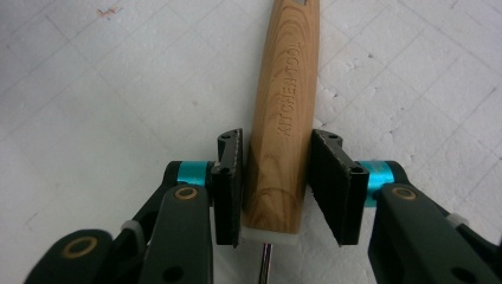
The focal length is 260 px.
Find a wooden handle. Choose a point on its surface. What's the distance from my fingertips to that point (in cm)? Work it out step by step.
Where the fingertips would meet: at (271, 156), depth ≈ 11.2 cm
Wooden handle: at (276, 170), depth ≈ 9.2 cm
Forward = object depth − fingertip depth = 9.2 − 11.2 = -2.0 cm
Right of the fingertips ≈ 0.0 cm
Down from the fingertips ≈ 0.4 cm
Straight-line distance = √(forward² + right² + down²) = √((-2.0)² + 0.0² + 0.4²) = 2.0 cm
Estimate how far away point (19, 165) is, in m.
0.116
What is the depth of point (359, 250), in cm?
10.1
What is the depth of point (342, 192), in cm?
6.8
